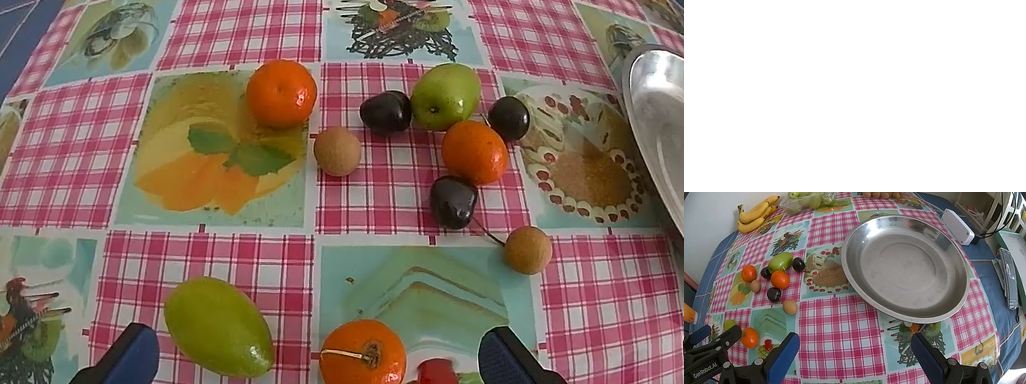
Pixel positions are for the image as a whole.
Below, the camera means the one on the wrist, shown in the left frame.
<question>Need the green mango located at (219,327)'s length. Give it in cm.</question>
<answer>5.5 cm</answer>
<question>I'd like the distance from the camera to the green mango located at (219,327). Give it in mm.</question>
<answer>153 mm</answer>
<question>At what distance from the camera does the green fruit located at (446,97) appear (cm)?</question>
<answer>19.5 cm</answer>
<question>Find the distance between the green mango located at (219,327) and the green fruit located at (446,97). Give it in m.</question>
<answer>0.163 m</answer>
